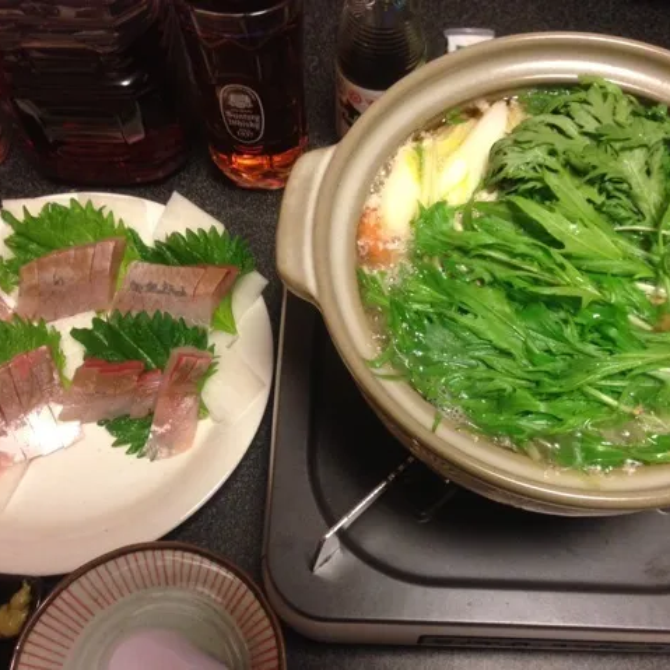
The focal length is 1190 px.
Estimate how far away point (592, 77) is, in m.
0.653
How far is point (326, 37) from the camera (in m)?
0.920
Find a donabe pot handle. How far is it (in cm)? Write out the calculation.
Position in the image: (301, 224)
Endpoints: (294, 293), (309, 151)
Size in pixels = √((309 − 294)² + (293 − 151)²) = 143 px
Actual size ≈ 7.3 cm
Depth = focal length × actual size / size in pixels = 1190 × 7.3 / 143 = 60.7 cm
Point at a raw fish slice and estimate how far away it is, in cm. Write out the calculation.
Position in the image: (178, 403)
Endpoints: (162, 458), (193, 348)
Size in pixels = √((193 − 162)² + (458 − 348)²) = 114 px
Actual size ≈ 7.2 cm
Depth = focal length × actual size / size in pixels = 1190 × 7.2 / 114 = 75.2 cm
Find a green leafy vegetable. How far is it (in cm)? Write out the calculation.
Position in the image: (139, 348)
Endpoints: (123, 445), (147, 314)
Size in pixels = √((147 − 123)² + (445 − 314)²) = 133 px
Actual size ≈ 8.8 cm
Depth = focal length × actual size / size in pixels = 1190 × 8.8 / 133 = 78.7 cm
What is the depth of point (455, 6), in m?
0.932
